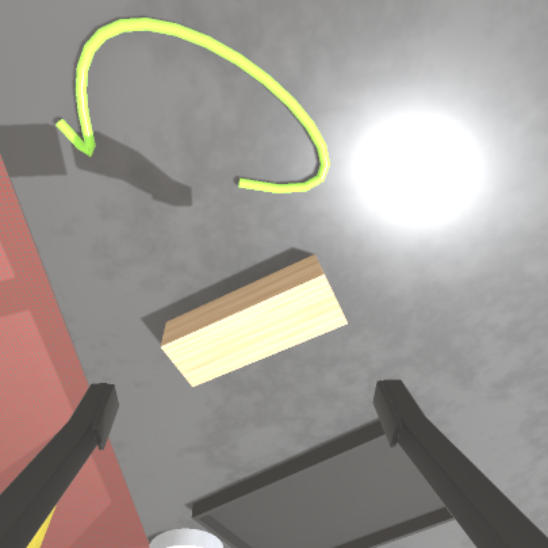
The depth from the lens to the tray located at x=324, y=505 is 432 mm.
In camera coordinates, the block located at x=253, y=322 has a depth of 265 mm.
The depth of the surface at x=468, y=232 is 282 mm.
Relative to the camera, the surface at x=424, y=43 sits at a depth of 218 mm.
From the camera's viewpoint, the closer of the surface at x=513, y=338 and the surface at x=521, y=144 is the surface at x=521, y=144.
